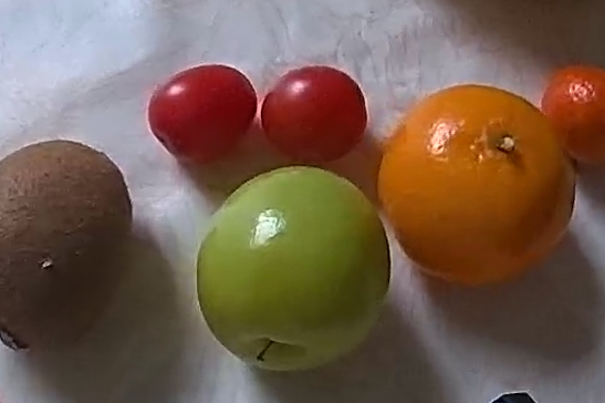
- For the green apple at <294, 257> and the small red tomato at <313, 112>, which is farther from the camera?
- From the camera's viewpoint, the farther of the green apple at <294, 257> and the small red tomato at <313, 112> is the small red tomato.
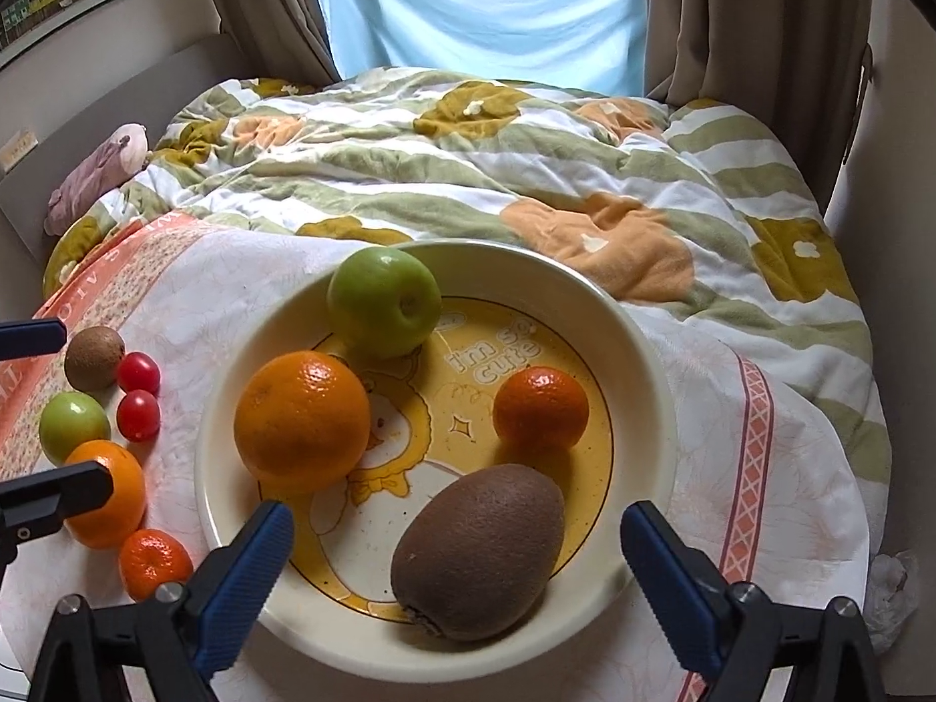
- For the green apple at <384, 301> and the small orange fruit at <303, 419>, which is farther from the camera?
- From the camera's viewpoint, the farther of the green apple at <384, 301> and the small orange fruit at <303, 419> is the green apple.
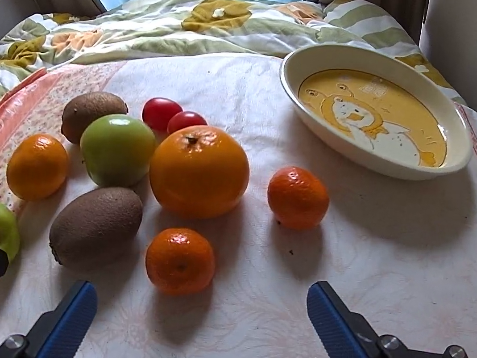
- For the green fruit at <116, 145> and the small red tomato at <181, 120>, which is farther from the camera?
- From the camera's viewpoint, the farther of the green fruit at <116, 145> and the small red tomato at <181, 120> is the small red tomato.
